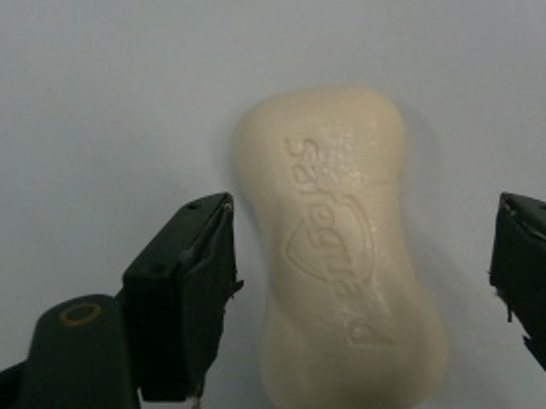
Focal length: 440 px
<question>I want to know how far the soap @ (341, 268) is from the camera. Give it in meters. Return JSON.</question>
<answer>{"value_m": 0.110}</answer>
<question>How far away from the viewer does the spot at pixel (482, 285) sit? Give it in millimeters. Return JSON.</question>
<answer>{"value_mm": 135}</answer>
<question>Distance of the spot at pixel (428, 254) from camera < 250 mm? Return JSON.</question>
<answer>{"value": true}</answer>
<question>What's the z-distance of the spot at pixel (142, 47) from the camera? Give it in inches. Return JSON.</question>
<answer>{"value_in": 6.4}</answer>
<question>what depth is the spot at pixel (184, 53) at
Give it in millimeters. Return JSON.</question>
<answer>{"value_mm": 159}</answer>
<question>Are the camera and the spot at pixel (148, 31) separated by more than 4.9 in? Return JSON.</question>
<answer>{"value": true}</answer>
